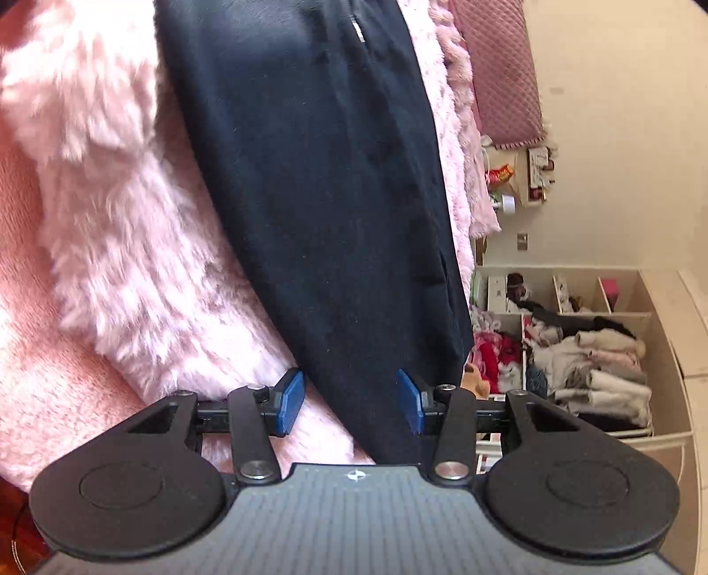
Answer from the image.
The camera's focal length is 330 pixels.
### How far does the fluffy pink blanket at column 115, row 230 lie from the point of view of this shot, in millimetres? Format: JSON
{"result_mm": 61}

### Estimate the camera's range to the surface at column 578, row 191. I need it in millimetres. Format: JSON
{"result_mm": 2085}

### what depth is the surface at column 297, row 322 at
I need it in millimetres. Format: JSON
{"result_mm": 117}

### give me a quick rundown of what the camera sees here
A dark piece of fabric is spread over fluffy pink bedding, with the gripper at the bottom of the view. On the right there's an open shelving unit stuffed with folded and piled clothes against a pale wall. A pink cushion and some small items are visible near the top right.

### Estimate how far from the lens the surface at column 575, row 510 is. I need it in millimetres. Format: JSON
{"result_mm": 41}

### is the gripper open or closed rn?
It's open, with a gap between the two blue-tipped fingers.

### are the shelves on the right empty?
No, they're filled with clothes and other items.

